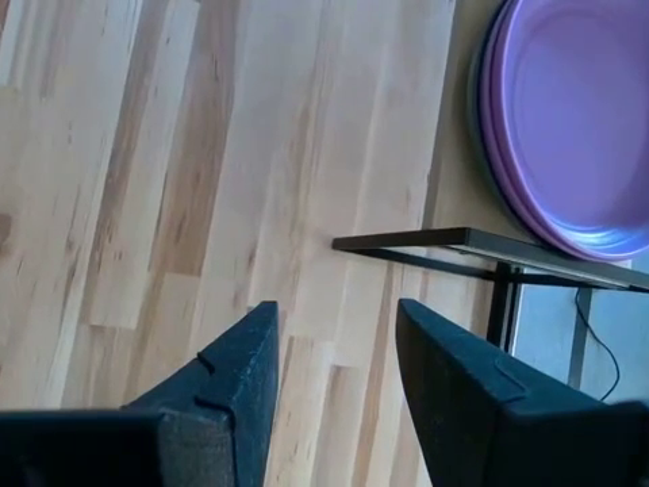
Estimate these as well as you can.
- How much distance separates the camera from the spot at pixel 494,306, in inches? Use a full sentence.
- Looking through the camera, the spot at pixel 494,306 is about 19.5 in away.
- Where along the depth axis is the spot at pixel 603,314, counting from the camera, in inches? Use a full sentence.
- The distance from the camera to the spot at pixel 603,314 is 73.8 in.
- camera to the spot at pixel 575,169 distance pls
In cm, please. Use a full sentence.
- From where the picture was taken, the spot at pixel 575,169 is about 30.7 cm away.
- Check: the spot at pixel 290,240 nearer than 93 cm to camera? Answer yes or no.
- yes
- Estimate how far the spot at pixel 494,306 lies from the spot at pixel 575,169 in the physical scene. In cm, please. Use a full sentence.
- Taking depth into account, the spot at pixel 575,169 and the spot at pixel 494,306 are 22.4 cm apart.
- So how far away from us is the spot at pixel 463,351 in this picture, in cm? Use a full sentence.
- The camera is separated from the spot at pixel 463,351 by 7.9 cm.
